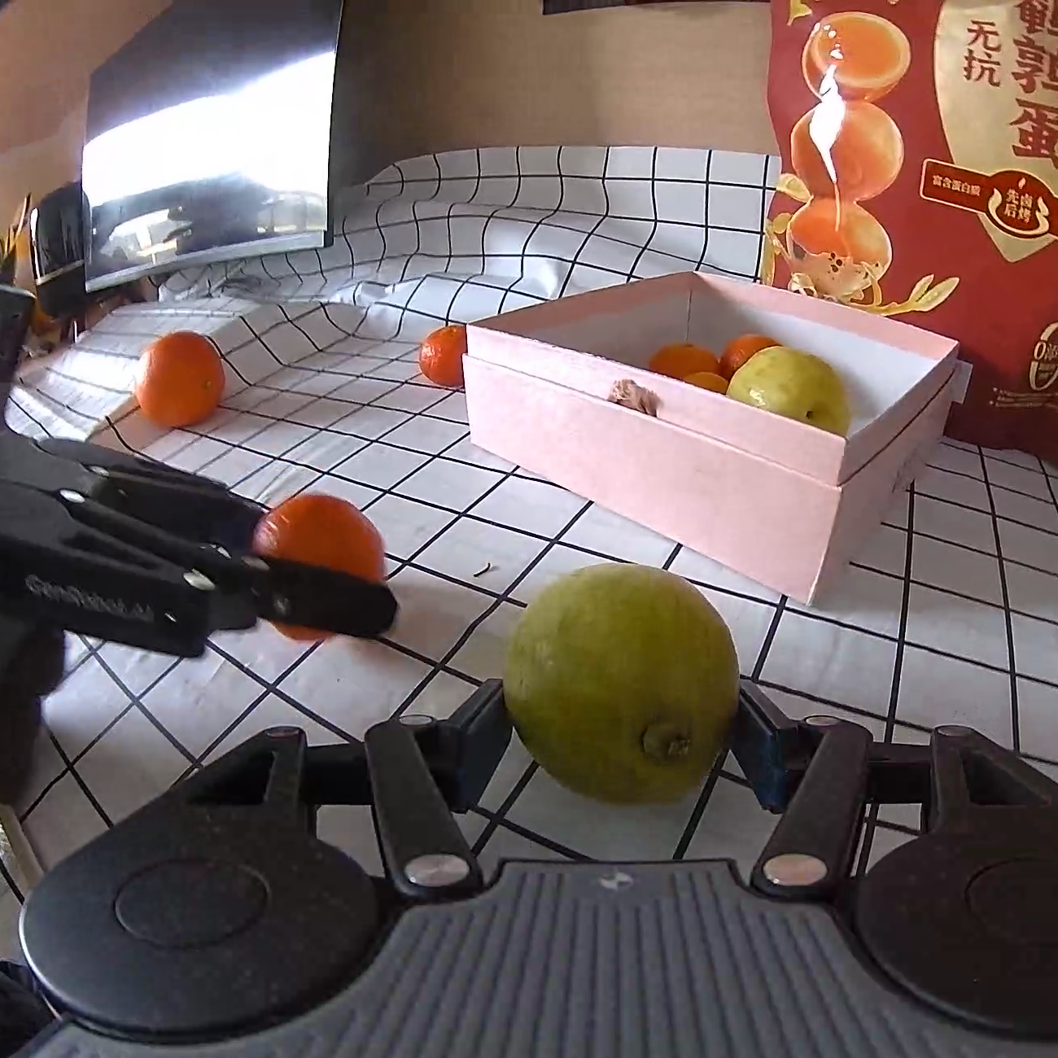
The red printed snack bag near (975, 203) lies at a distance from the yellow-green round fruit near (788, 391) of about 18.0 cm.
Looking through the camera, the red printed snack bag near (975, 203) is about 26.4 cm away.
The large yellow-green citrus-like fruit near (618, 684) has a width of 4.9 cm.
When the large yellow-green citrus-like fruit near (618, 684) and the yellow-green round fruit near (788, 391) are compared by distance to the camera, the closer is the large yellow-green citrus-like fruit.
